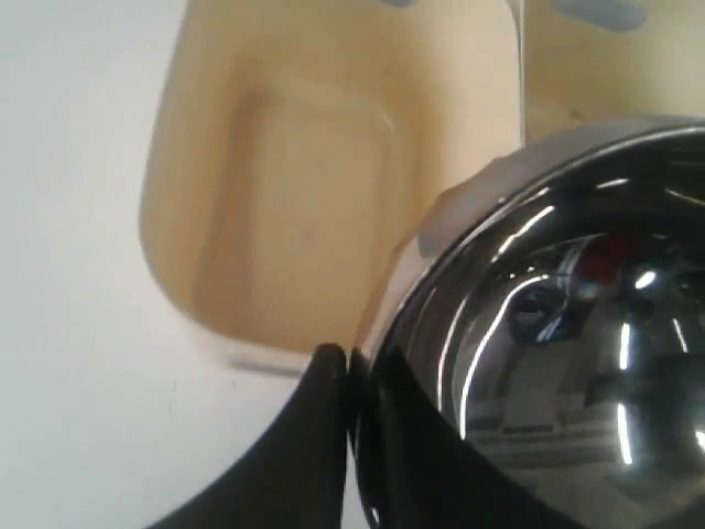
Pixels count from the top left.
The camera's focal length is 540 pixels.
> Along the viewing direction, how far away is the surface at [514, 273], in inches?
6 inches
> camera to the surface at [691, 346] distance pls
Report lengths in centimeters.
16 centimeters
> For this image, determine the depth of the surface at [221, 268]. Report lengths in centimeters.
38 centimeters
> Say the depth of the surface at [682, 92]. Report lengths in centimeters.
42 centimeters
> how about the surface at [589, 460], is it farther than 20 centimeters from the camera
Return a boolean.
false
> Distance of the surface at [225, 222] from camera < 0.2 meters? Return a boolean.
false
